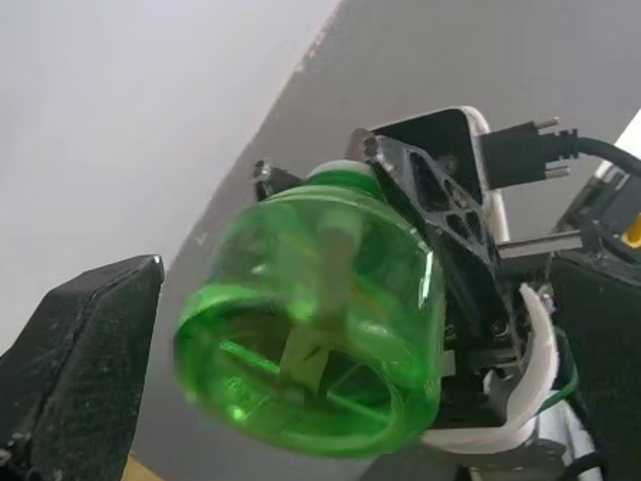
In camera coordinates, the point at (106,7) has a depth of 274 mm.
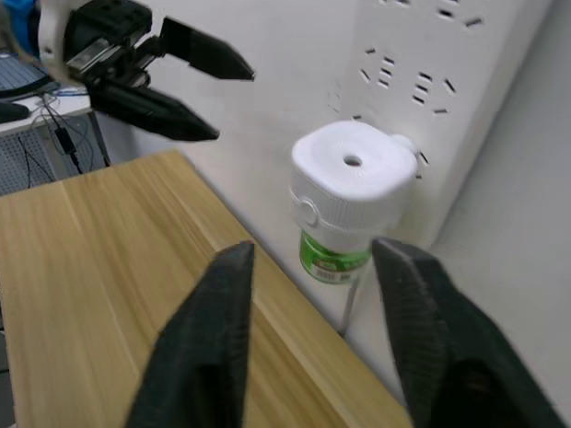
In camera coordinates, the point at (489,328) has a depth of 65 mm.
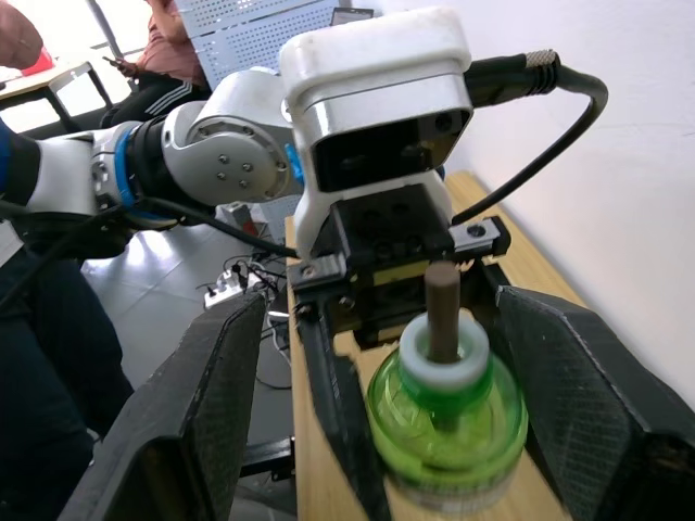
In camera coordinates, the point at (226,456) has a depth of 72 mm.
